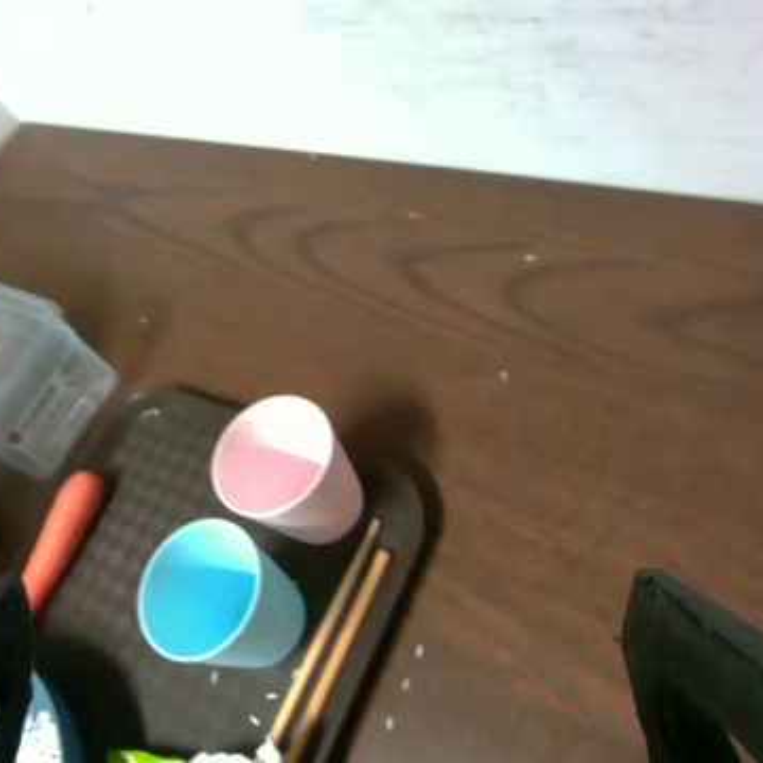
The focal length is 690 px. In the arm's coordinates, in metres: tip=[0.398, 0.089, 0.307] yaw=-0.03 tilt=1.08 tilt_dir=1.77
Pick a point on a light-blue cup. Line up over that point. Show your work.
Light-blue cup: at (221, 602)
Spot straight below the gripper: below the picture
Offset right in the picture: about -0.193 m
Offset up in the picture: about 0.100 m
Picture right, in the arm's axes = (cos(yaw), sin(yaw)) = (cos(-0.03), sin(-0.03)) = (1.000, -0.030)
Picture up, in the arm's axes = (-sin(yaw), cos(yaw)) = (0.030, 1.000)
Move = offset right * picture right + offset up * picture up = -0.193 * (1.000, -0.030) + 0.100 * (0.030, 1.000) = (-0.190, 0.106) m
Goal = tip + move = (0.398, 0.089) + (-0.190, 0.106) = (0.208, 0.195) m
Distance to move = sqrt((-0.190)^2 + 0.106^2) = 0.218 m
Lined up before moving (within 0.02 m)? 0.218 >= 0.02, so no
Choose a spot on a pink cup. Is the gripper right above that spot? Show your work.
Pink cup: at (282, 473)
Spot straight below the gripper: below the picture
Offset right in the picture: about -0.145 m
Offset up in the picture: about 0.170 m
Picture right, in the arm's axes = (cos(yaw), sin(yaw)) = (cos(-0.03), sin(-0.03)) = (1.000, -0.030)
Picture up, in the arm's axes = (-sin(yaw), cos(yaw)) = (0.030, 1.000)
Move = offset right * picture right + offset up * picture up = -0.145 * (1.000, -0.030) + 0.170 * (0.030, 1.000) = (-0.140, 0.174) m
Goal = tip + move = (0.398, 0.089) + (-0.140, 0.174) = (0.258, 0.263) m
Distance to move = sqrt((-0.140)^2 + 0.174^2) = 0.223 m
Lined up (within 0.02 m)? 0.223 >= 0.02, so no
